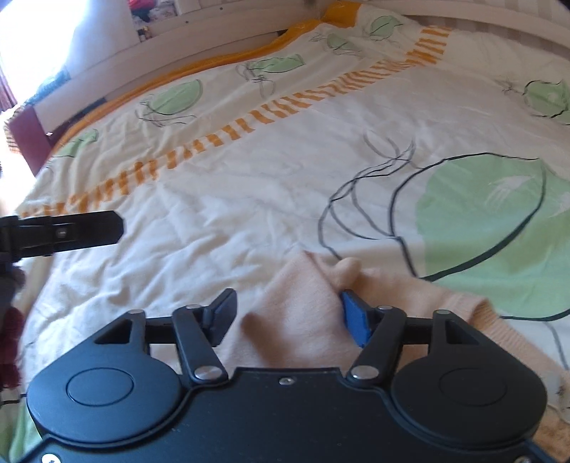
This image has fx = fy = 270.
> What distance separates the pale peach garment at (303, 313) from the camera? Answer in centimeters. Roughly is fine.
The pale peach garment at (303, 313) lies at roughly 14 cm from the camera.
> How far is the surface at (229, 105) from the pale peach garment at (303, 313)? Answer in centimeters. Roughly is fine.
The Euclidean distance from the surface at (229, 105) to the pale peach garment at (303, 313) measures 47 cm.
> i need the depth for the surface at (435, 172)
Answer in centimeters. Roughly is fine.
The range from the camera to the surface at (435, 172) is 24 cm.
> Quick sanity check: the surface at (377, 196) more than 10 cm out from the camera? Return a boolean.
true
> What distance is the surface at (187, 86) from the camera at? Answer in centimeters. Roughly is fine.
The camera is separated from the surface at (187, 86) by 51 cm.
